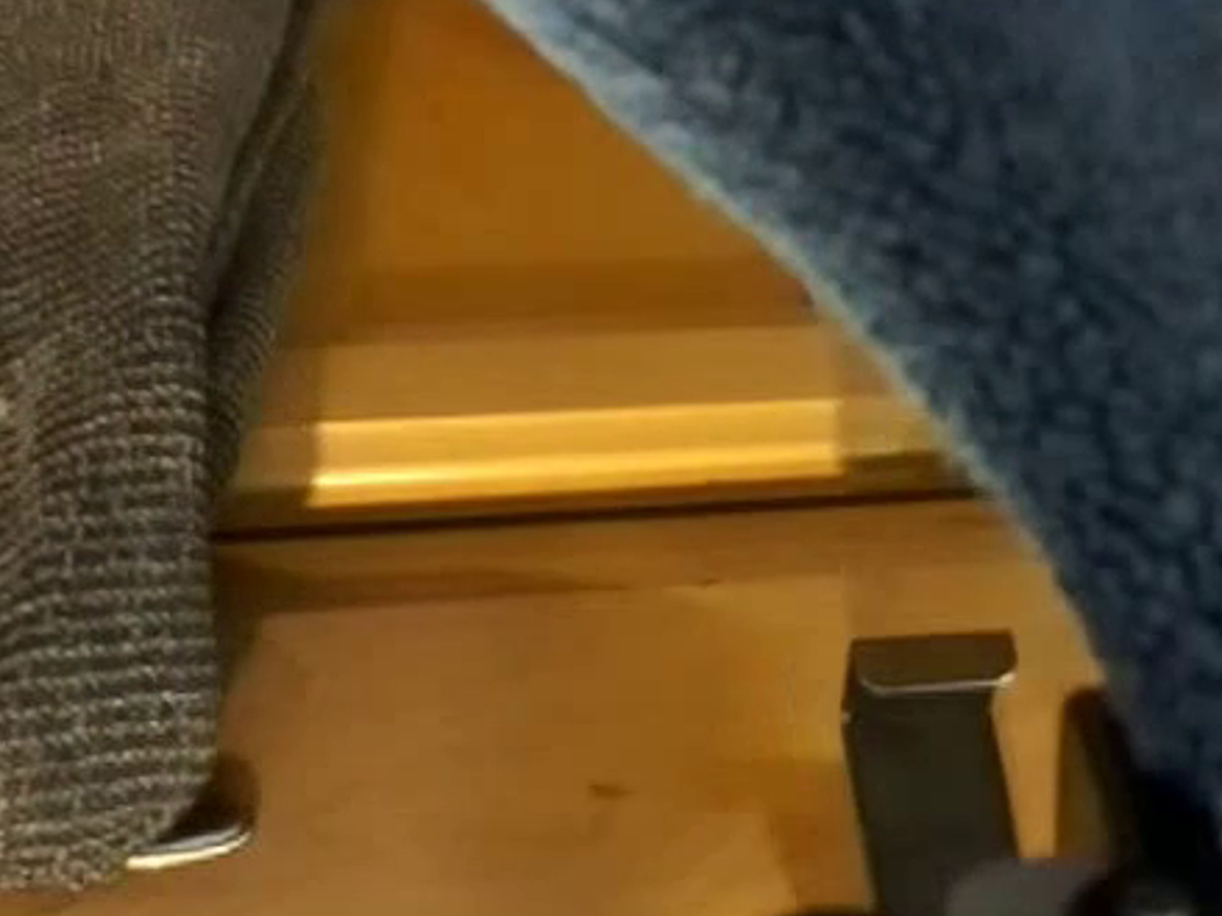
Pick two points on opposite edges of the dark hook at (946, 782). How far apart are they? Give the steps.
True size ~ 2.6 cm
Edges: (850, 782), (1009, 782)
Size in pixels = 1009 - 850 = 159 px
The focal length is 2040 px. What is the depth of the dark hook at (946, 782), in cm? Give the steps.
Depth = focal length * true size / size in pixels = 2040 * 2.6 / 159 = 33.4 cm
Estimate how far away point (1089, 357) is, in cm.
14.4
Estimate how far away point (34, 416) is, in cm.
33.1
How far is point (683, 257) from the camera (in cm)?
47.3
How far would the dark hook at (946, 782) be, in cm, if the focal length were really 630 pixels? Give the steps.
Depth = focal length * true size / size in pixels = 630 * 2.6 / 159 = 10.3 cm
